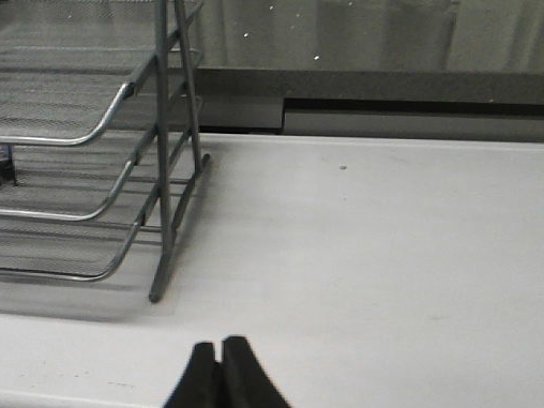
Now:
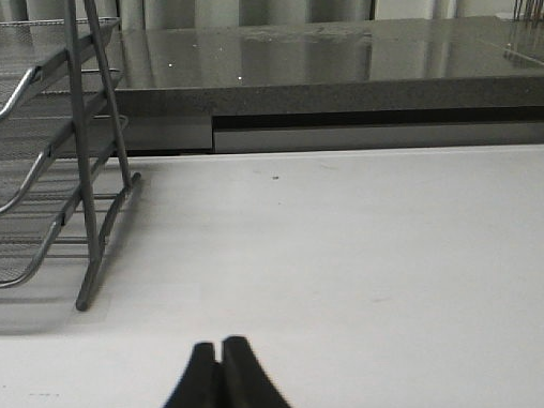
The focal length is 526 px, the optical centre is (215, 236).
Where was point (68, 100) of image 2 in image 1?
[153, 97]
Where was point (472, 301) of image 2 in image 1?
[531, 329]
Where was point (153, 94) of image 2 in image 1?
[227, 73]
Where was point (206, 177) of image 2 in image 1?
[273, 161]
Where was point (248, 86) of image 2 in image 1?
[325, 69]
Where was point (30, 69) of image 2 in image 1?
[123, 85]
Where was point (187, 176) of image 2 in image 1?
[255, 159]
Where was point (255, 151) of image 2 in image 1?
[324, 134]
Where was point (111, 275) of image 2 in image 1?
[181, 266]
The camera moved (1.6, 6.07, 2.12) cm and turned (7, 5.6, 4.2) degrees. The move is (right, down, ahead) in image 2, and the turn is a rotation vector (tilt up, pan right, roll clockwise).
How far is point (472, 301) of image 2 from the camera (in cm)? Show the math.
Match in image 1: (531, 329)
Lens distortion: small
Corrected for the turn = (531, 329) rotated by (-7, -5.6, -4.2) degrees = (480, 369)
Shift in y = 369 - 301 = 68 px
Pixels from centre = 369 - 236 = 133 px
Depth = (focal length × move down - pixels from centre × move ahead) / shift = (526 × 6.07 - 133 × 2.12) / 68 = (3192.82 - 281.96) / 68 = 2910.86 / 68 = 42.8 cm
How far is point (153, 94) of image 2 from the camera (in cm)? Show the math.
Match in image 1: (227, 73)
Lens distortion: small
Corrected for the turn = (227, 73) rotated by (-7, -5.6, -4.2) degrees = (167, 142)
Shift in y = 142 - 94 = 48 px
Pixels from centre = 142 - 236 = -94 px
Depth = (focal length × move down - pixels from centre × move ahead) / shift = (526 × 6.07 - (-94) × 2.12) / 48 = (3192.82 - (-199.28)) / 48 = 3392.1 / 48 = 70.7 cm
